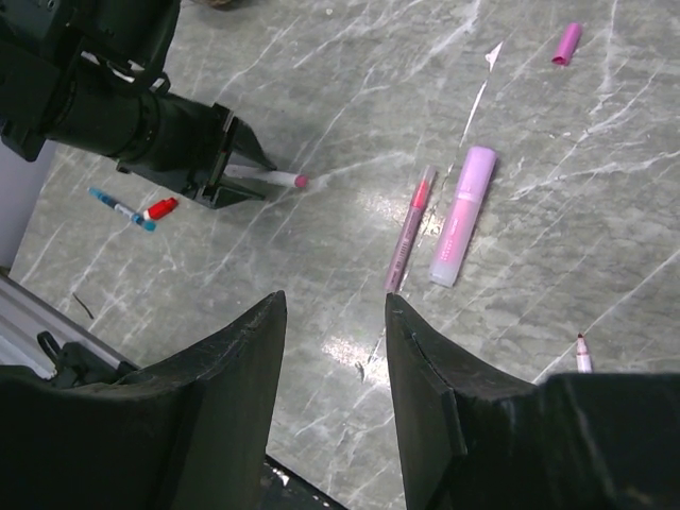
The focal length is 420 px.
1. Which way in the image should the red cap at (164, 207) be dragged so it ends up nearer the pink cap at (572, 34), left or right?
right
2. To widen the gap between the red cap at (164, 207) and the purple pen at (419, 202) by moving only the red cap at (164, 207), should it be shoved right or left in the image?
left
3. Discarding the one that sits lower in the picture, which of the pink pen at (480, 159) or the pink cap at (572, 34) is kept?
the pink cap
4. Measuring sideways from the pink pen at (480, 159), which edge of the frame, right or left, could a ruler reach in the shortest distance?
right
